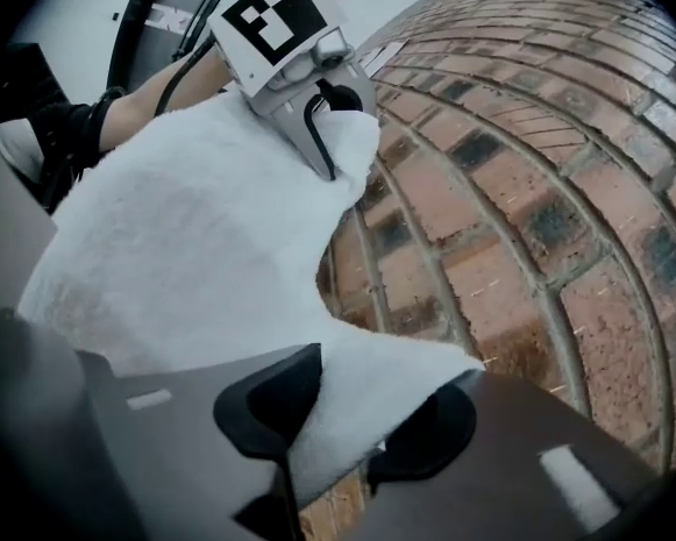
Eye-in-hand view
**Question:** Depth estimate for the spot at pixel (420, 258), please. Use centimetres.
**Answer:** 14.0 cm.

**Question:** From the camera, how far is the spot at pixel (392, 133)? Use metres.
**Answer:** 0.214 m.

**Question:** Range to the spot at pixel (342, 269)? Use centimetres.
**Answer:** 22.2 cm.

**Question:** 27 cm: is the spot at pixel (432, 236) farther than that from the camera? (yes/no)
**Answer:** No.

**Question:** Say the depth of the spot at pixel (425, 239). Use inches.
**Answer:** 5.5 in.

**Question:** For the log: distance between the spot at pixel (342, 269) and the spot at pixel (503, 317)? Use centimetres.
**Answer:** 17.2 cm.

